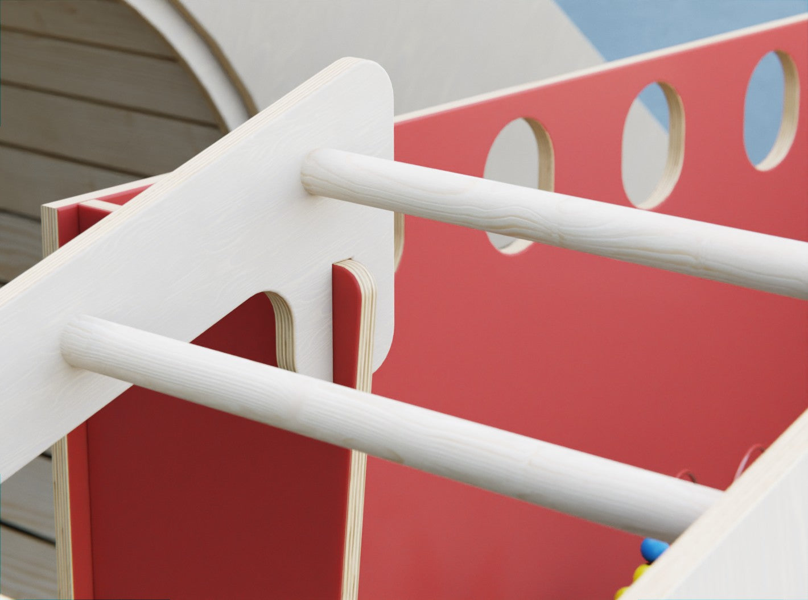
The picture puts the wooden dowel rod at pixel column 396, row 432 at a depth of forty inches.
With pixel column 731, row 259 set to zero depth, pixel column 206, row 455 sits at thirteen inches.
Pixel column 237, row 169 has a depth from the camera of forty-eight inches.
